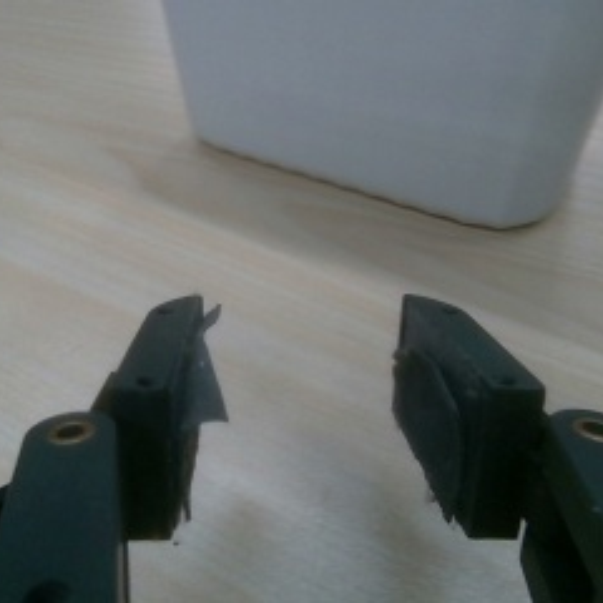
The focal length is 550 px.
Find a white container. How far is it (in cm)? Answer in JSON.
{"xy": [418, 99], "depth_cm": 15.9}
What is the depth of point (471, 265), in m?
0.166
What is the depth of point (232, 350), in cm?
15.4
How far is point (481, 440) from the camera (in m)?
0.071
